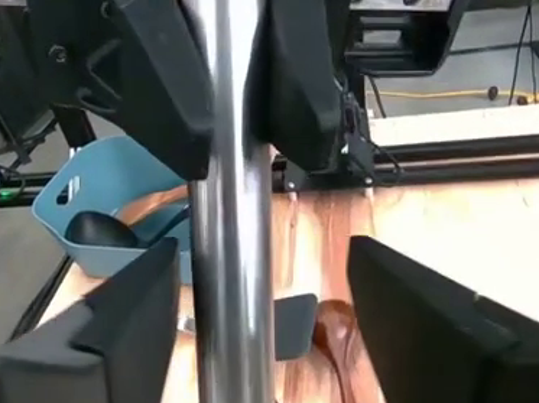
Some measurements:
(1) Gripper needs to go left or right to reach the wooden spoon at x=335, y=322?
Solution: right
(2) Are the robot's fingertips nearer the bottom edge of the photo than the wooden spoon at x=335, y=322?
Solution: no
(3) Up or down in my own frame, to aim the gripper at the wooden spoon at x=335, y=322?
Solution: down
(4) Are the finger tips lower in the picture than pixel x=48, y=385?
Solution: no
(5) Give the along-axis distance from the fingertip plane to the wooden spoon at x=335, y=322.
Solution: 30.3 cm
